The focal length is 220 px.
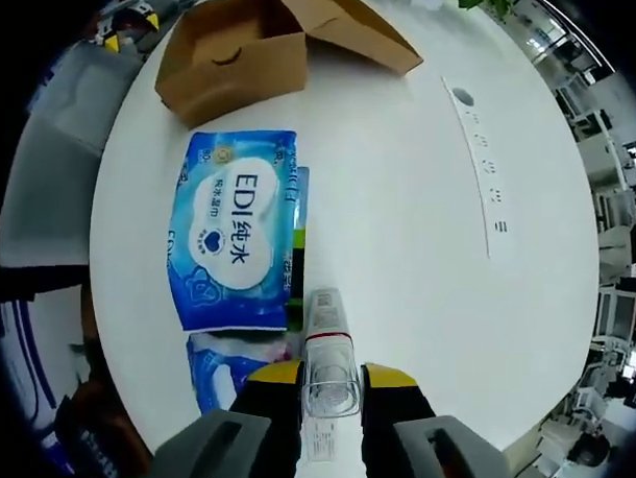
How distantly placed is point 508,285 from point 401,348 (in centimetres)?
17.5

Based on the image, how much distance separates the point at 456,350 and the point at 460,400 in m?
0.09

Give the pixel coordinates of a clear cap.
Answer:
(326, 352)

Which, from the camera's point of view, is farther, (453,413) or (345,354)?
(453,413)

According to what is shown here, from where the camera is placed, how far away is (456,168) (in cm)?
22.1

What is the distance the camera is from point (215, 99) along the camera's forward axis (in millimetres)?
190

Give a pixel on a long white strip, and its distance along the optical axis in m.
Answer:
(479, 168), 0.223 m

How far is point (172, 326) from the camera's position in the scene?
192 mm

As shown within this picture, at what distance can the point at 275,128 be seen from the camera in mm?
220

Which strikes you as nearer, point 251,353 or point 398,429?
point 398,429

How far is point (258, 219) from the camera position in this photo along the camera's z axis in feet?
0.56

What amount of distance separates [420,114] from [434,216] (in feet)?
0.46

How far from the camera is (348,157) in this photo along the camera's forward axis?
21.7 cm

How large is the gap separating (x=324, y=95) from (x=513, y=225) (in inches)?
11.92

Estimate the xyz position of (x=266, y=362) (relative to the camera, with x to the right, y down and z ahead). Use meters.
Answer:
(-0.042, 0.096, 0.150)

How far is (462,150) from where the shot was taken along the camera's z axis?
22.5 cm

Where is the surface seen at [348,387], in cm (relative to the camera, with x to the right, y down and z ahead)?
(1.2, 6.3, 7.8)

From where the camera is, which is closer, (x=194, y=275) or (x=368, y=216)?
(x=194, y=275)

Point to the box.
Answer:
(239, 54)

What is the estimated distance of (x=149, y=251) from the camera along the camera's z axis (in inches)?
7.89
